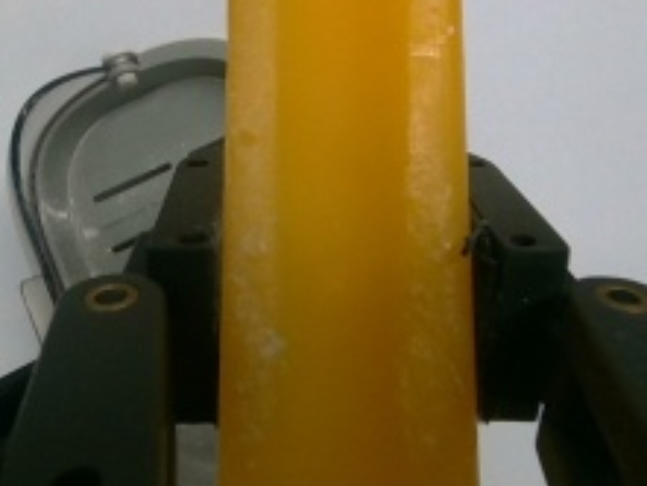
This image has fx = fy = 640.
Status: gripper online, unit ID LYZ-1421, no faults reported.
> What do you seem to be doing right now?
I seem to be holding a yellow-orange bar between my fingers.
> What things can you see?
Yellow-orange bar, grey slotted dish, dark gripper fingers
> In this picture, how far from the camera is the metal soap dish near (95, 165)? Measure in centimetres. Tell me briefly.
Estimated at 18.8 centimeters.
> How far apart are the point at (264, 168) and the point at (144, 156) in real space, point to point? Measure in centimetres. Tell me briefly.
Around 11.9 centimeters.
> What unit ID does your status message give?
LYZ-1421
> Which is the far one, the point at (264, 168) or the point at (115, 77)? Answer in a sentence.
That's the point at (115, 77).
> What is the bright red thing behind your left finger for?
It's not red; that thing is grey.
